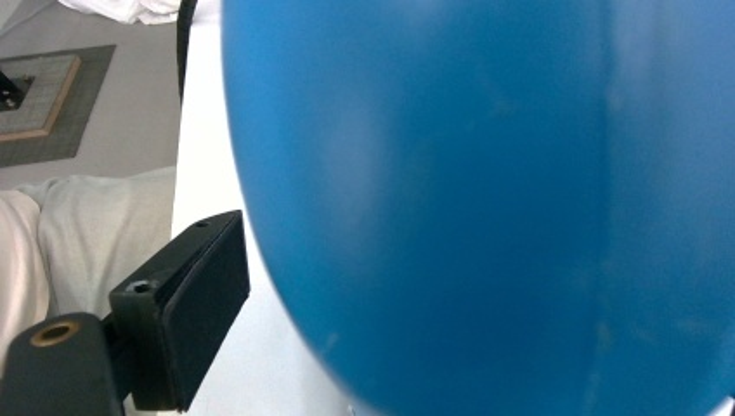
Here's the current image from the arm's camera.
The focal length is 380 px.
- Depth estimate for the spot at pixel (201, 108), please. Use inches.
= 10.8
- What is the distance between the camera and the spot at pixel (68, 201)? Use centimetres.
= 37.2
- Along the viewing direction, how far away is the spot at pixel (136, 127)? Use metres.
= 1.162
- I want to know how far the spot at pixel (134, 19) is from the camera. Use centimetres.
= 148.0
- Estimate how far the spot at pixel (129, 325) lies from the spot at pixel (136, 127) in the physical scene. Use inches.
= 51.8
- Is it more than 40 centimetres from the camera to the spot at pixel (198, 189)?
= no
